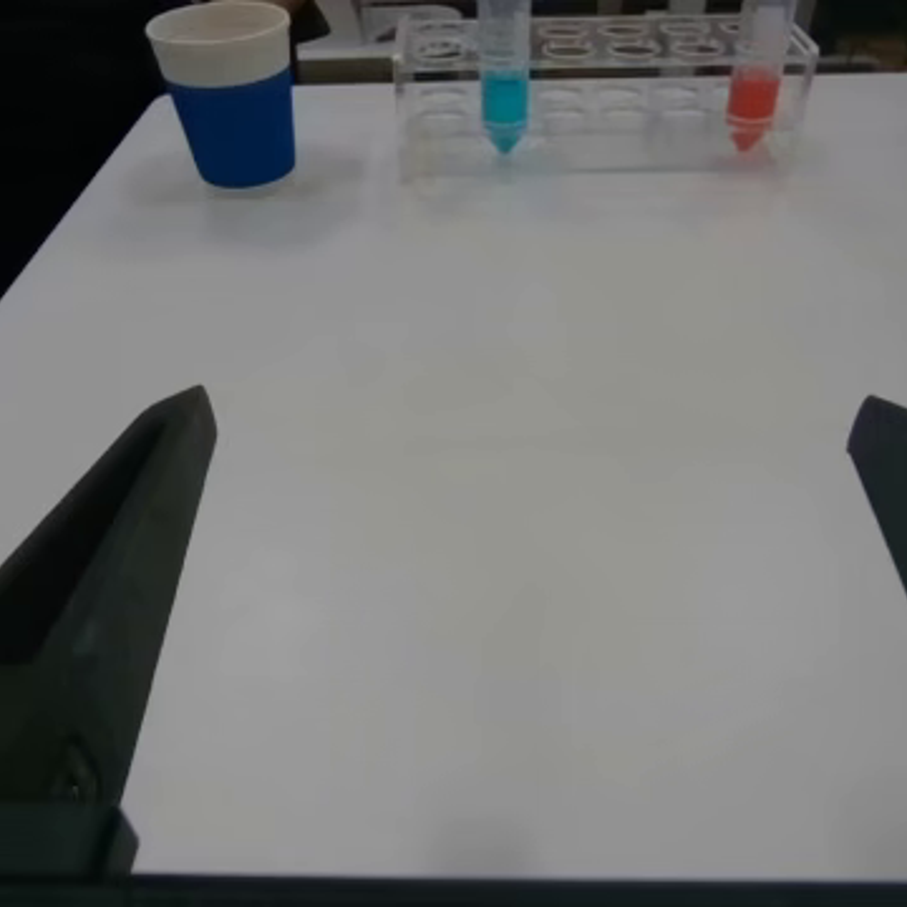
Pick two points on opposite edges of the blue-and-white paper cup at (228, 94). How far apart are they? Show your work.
Real size ≈ 6.4 cm
Endpoints: (173, 97), (291, 91)
Size in the image = √((291 - 173)² + (97 - 91)²) = 118 px
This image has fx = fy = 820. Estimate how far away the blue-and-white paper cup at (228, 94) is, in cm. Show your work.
Distance from the camera = focal length × real size / size in the image = 820 × 6.4 / 118 = 44.5 cm
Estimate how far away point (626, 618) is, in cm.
26.6
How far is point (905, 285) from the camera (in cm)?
40.3
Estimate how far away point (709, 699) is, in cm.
24.4
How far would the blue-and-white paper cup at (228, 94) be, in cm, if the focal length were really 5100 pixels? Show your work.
Distance from the camera = focal length × real size / size in the image = 5100 × 6.4 / 118 = 276.6 cm
